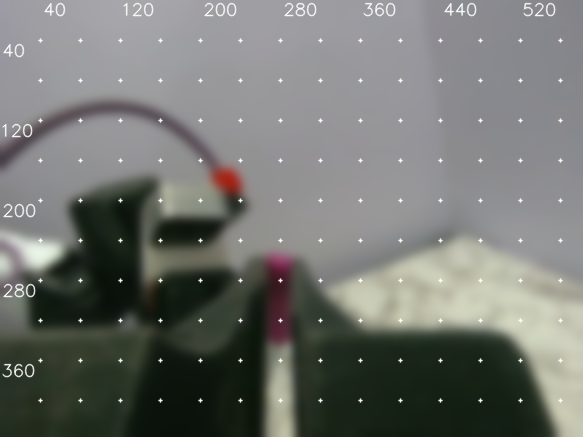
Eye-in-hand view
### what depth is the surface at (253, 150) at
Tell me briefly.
The surface at (253, 150) sits about 68.0 centimetres away.

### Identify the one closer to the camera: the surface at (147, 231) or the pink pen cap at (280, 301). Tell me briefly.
The pink pen cap at (280, 301), it seems.

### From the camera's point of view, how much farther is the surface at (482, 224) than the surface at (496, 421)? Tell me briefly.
73.8 centimetres.

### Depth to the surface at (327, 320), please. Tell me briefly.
The depth is 8.2 centimetres.

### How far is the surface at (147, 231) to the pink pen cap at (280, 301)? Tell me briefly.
Roughly 11.4 centimetres in a straight line.

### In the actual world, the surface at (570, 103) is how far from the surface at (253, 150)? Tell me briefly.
Somewhere around 50.6 centimetres.

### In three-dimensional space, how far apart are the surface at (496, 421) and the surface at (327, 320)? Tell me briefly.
I get 5.5 centimetres.

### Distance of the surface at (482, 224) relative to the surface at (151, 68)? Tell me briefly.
I'd say 71.8 centimetres.

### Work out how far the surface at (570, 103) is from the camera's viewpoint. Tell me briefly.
It's about 50.7 centimetres away.

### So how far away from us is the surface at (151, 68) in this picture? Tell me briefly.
That's 59.2 centimetres.

